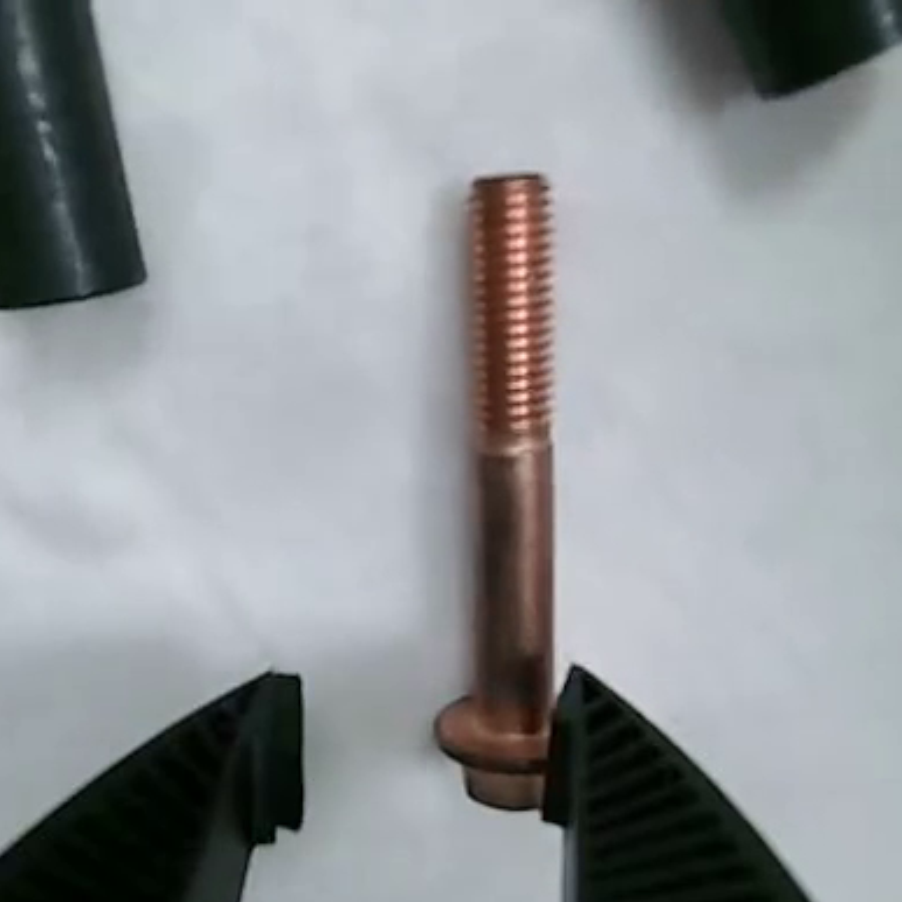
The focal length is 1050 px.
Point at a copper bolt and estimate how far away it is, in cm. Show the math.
Location: (511, 464)
Endpoints: (488, 805), (529, 175)
Apparent size = √((529 - 488)² + (805 - 175)²) = 631 px
Actual size ≈ 8.1 cm
Depth = focal length × actual size / apparent size = 1050 × 8.1 / 631 = 13.5 cm
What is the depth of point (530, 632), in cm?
13.8
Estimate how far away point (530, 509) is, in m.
0.133
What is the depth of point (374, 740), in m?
0.151
